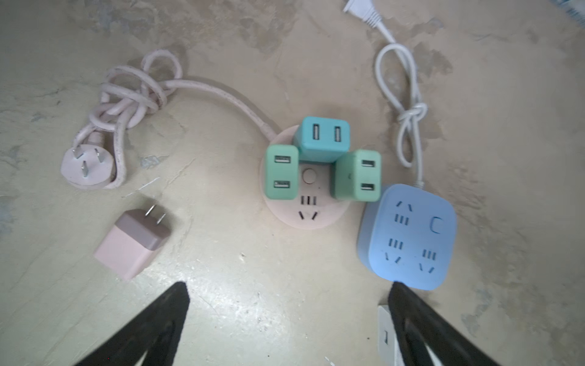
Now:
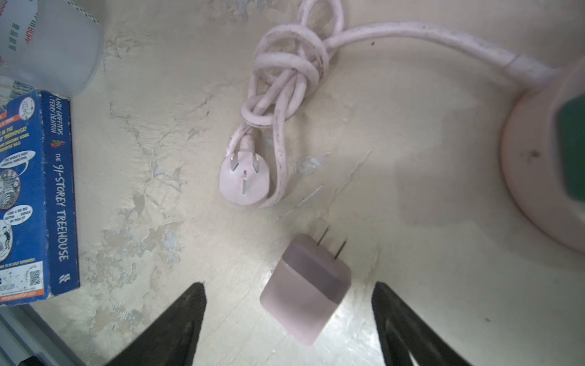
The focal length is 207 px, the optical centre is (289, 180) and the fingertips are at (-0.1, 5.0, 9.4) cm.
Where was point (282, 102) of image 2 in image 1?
[124, 117]
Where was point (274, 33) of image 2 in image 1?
[121, 69]
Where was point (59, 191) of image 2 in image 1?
out of view
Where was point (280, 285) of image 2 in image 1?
[111, 243]
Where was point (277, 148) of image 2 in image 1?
[116, 149]
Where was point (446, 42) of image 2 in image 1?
[236, 106]
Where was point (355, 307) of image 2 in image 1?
[172, 256]
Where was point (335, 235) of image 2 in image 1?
[164, 211]
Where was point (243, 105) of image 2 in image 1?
[92, 111]
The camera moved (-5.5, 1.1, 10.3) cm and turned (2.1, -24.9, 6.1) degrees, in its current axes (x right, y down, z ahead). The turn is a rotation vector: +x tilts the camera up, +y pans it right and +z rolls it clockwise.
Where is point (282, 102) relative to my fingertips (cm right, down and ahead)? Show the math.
In image 1: (124, 117)
Lens distortion: small
With the camera's turn undone = (124, 117) rotated by (-2.1, 24.9, -6.1) degrees = (235, 147)
Shift in x = 235 - 282 = -47 px
Pixels from centre = 235 - 289 = -54 px
Depth = (focal length × move right - pixels from centre × move ahead) / shift = (207 × (-5.5) - (-54) × 10.3) / (-47) = (-1138.5 - (-556.2)) / (-47) = -582.3 / (-47) = 12.4 cm
Right of the camera ≈ -0.4 cm
Down from the camera ≈ -4.4 cm
Offset = (right, down, depth) - fingertips = (-0.4, -4.4, 12.4) - (-0.1, 5.0, 9.4) = (-0.3, -9.4, 3.0) cm
Is that point where the fingertips would close? no
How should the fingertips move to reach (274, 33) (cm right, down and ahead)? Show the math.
In image 1: (121, 69)
Lens distortion: small
With the camera's turn undone = (121, 69) rotated by (-2.1, 24.9, -6.1) degrees = (231, 110)
Shift in y = 110 - 33 = 77 px
Pixels from centre = 110 - 180 = -70 px
Depth = (focal length × move down - pixels from centre × move ahead) / shift = (207 × 1.1 - (-70) × 10.3) / 77 = (227.7 - (-721)) / 77 = 948.7 / 77 = 12.3 cm
Right of the camera ≈ -0.9 cm
Down from the camera ≈ -8.2 cm
Offset = (right, down, depth) - fingertips = (-0.9, -8.2, 12.3) - (-0.1, 5.0, 9.4) = (-0.8, -13.2, 2.9) cm
Is that point where the fingertips would close? no
